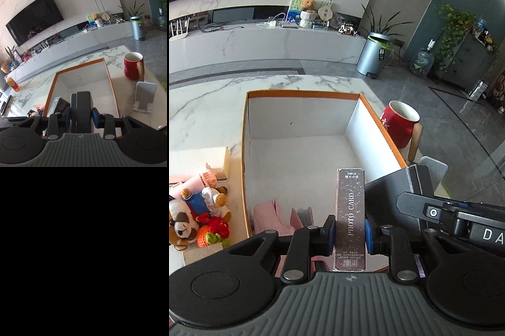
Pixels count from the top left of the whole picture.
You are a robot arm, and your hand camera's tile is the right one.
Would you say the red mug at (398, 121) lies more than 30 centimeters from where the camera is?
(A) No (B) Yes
B
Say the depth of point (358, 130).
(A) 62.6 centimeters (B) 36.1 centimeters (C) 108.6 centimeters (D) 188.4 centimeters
B
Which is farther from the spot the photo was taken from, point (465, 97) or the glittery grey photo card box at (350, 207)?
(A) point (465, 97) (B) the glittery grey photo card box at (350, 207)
A
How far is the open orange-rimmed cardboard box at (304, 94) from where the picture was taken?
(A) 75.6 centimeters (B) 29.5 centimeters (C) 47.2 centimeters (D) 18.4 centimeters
B
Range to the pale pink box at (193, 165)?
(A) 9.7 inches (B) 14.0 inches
A
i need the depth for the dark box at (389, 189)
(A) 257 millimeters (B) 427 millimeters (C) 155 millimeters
C
